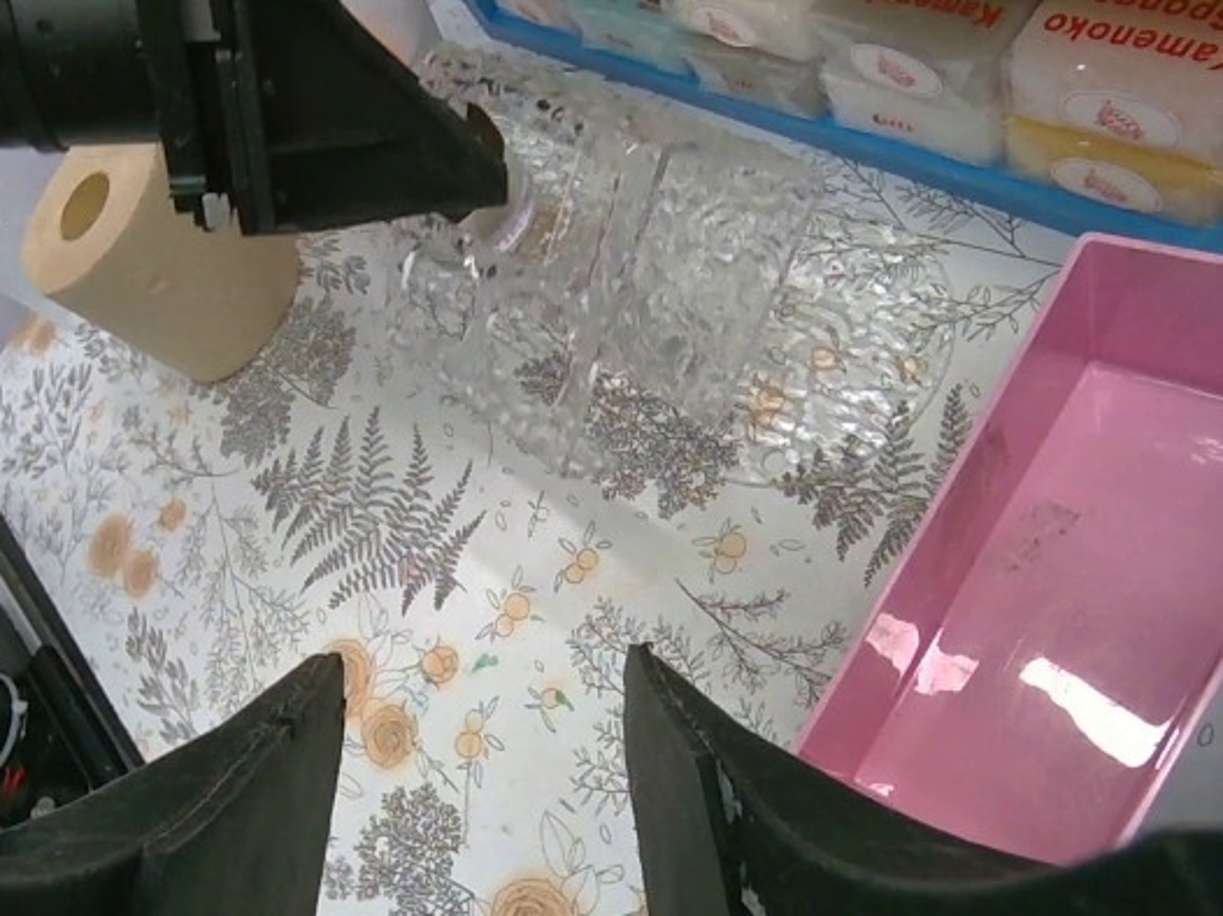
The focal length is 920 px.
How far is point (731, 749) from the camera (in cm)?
10.1
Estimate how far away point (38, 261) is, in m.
0.480
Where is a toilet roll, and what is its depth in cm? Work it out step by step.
Pixel: (142, 245)
Opposite edges: (46, 190), (280, 324)
Span in the image = sqrt((280 - 46)^2 + (324 - 190)^2) = 270 px
Physical span ≈ 14.2 cm
Distance = focal length * physical span / span in the image = 920 * 14.2 / 270 = 48.4 cm
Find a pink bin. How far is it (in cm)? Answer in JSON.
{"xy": [1049, 547], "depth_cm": 28.6}
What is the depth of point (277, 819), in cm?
10.3
